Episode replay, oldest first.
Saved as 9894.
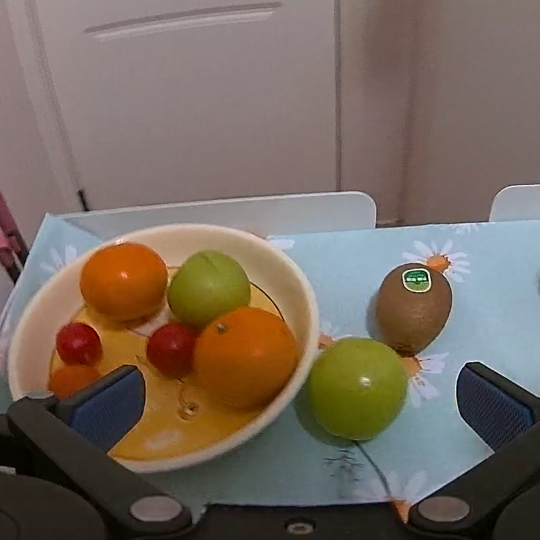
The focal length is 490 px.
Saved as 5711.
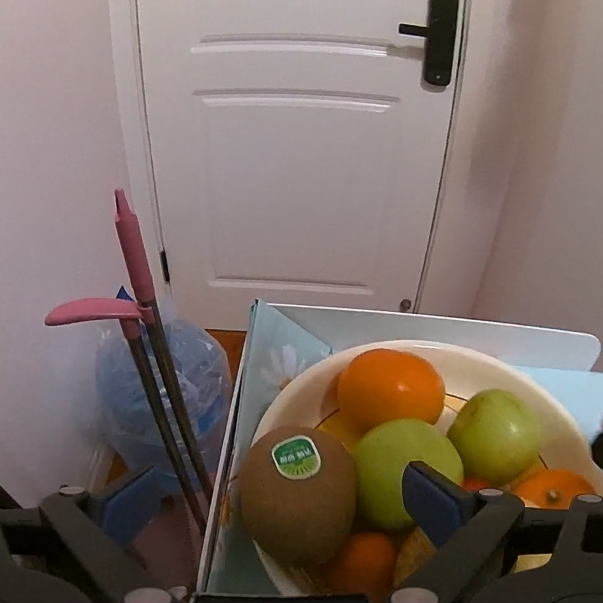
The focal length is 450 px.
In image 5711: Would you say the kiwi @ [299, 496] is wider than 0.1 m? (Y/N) N.
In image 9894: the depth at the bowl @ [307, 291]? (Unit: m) About 0.303 m.
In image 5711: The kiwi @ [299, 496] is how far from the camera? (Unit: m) About 0.168 m.
